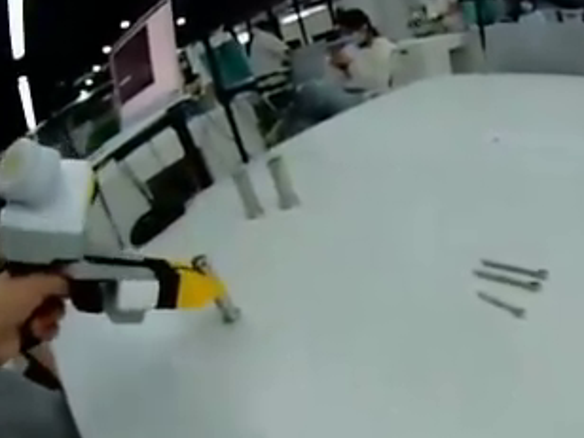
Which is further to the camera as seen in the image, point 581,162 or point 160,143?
point 160,143

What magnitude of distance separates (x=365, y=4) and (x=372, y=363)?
5994mm

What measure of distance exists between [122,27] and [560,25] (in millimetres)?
5094

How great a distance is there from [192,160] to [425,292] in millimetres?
891

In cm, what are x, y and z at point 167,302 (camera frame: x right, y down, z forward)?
(-9.2, 5.5, 28.1)

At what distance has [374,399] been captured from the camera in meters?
0.209

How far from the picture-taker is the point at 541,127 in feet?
1.675

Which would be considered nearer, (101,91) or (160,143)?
(160,143)

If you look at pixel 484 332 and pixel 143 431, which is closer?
pixel 484 332

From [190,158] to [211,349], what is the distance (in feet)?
2.679

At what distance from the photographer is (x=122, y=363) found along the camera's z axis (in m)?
0.358

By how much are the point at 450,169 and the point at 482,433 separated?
1.169 feet

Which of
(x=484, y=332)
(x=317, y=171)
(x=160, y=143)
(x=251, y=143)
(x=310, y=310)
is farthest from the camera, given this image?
(x=251, y=143)

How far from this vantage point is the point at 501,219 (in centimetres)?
32.6

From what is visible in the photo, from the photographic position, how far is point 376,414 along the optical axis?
200mm

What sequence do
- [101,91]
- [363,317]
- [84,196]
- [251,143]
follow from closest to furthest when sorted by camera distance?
[84,196] → [363,317] → [251,143] → [101,91]

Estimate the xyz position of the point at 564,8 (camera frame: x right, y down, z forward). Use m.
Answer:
(2.846, -2.756, 3.531)

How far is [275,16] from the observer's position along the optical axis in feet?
17.718

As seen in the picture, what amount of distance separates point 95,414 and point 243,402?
16.7 centimetres

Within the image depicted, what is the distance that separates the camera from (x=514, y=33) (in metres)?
0.957

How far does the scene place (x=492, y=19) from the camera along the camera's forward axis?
3156mm

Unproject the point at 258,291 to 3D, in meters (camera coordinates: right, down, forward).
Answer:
(-0.031, 0.064, 0.367)

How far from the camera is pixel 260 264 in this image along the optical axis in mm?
411
